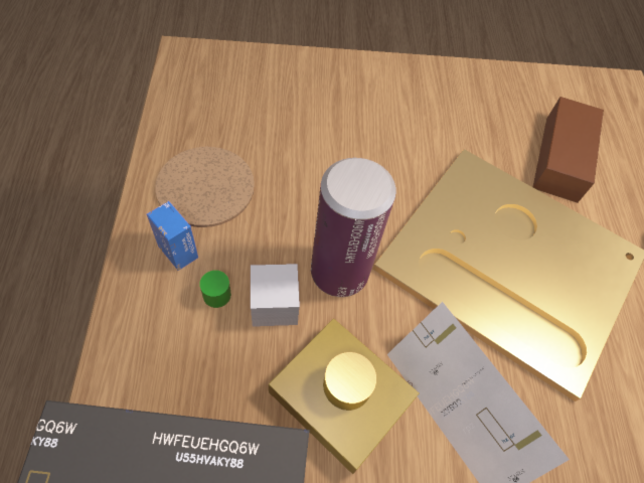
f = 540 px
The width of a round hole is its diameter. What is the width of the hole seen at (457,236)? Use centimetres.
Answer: 1.6
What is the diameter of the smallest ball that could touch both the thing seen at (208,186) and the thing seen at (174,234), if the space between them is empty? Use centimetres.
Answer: 1.1
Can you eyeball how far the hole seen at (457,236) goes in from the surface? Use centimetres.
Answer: 0.4
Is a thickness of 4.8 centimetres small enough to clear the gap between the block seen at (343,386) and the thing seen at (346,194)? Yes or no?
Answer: No.
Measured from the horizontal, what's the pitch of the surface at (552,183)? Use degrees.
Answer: 90
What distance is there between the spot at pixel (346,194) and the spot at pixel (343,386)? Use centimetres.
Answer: 13.9
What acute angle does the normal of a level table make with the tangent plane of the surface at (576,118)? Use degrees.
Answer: 90
